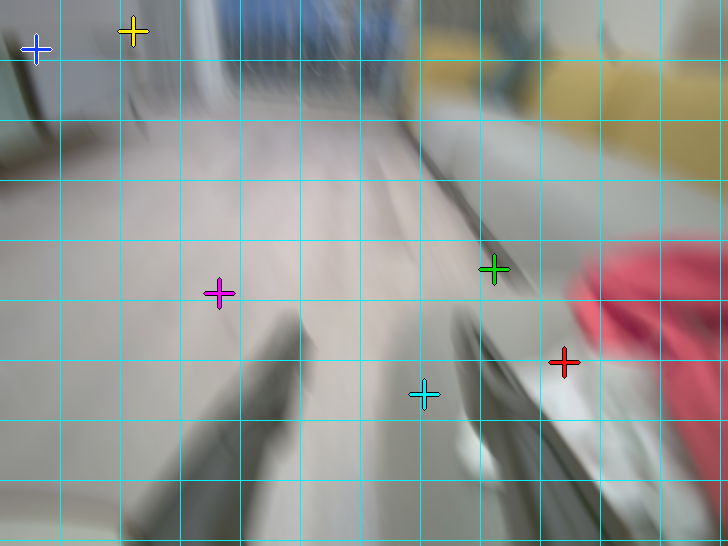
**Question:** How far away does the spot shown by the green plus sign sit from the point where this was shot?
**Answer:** Approximately 126.8 centimeters.

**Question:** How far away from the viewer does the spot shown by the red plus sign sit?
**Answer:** I'd say 28.1 centimeters.

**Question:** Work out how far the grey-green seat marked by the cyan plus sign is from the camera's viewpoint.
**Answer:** Somewhere near 37.2 centimeters.

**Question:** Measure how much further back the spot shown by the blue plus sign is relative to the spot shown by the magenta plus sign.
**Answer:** Around 46.7 centimeters, I think.

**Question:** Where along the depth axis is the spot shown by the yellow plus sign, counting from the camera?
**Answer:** Approximately 288.5 centimeters.

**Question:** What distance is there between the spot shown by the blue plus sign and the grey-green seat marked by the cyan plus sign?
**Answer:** The distance is about 203.8 centimeters.

